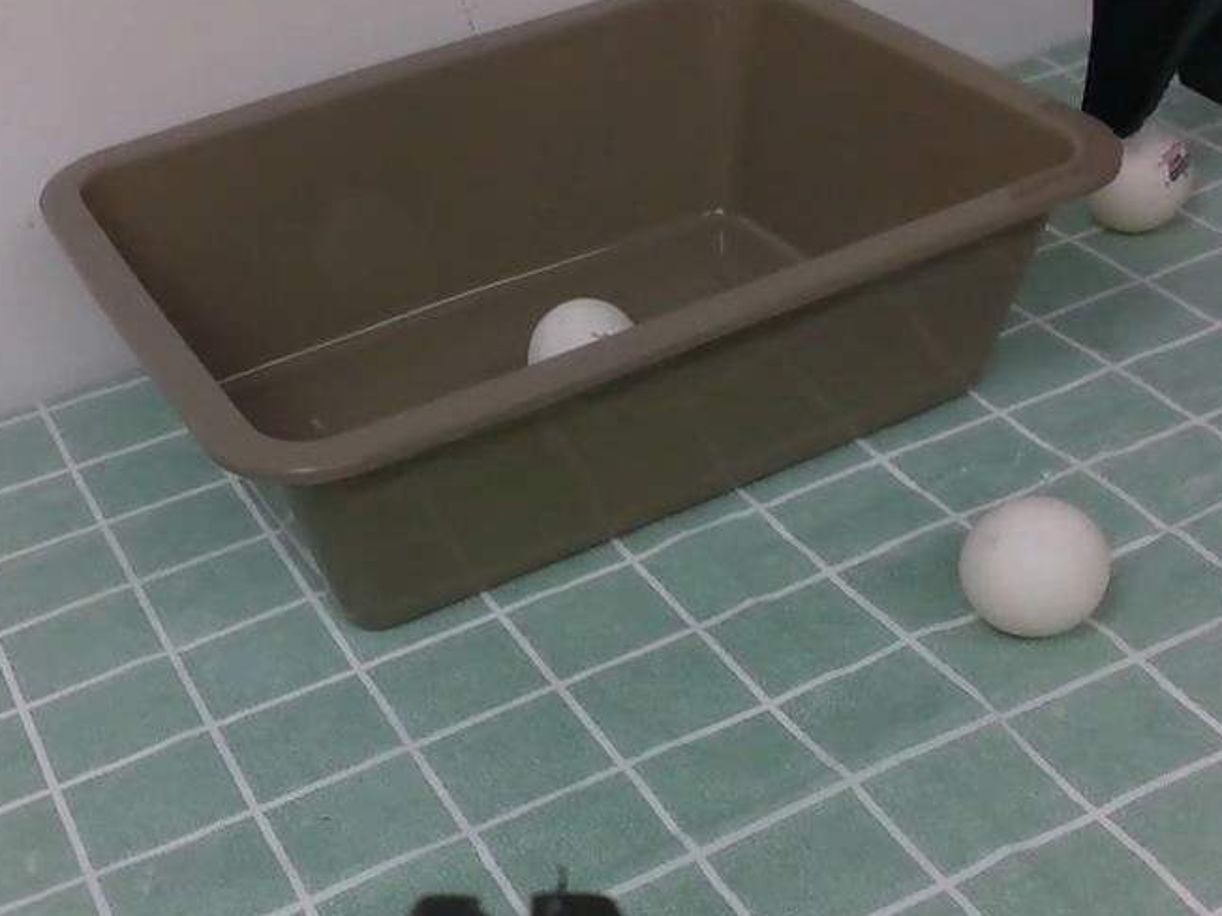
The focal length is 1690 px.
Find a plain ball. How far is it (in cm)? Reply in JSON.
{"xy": [1038, 550], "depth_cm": 47.6}
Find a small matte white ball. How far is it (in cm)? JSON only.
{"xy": [1147, 194], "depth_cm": 64.5}
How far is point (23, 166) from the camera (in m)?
0.612
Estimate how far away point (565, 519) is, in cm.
52.8
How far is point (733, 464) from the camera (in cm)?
55.3
